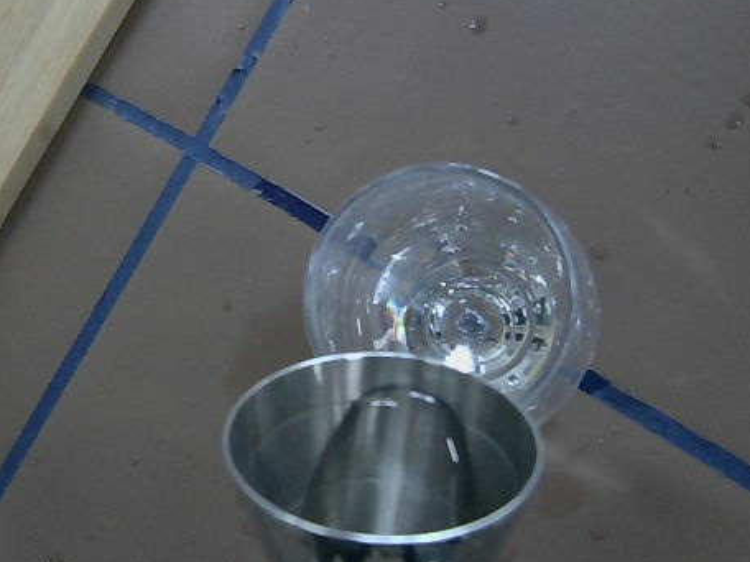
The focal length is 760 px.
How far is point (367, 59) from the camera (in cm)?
39.8
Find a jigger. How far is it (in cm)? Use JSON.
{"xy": [385, 470], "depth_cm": 19.4}
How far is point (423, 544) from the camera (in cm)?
15.3
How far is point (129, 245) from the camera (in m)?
0.42
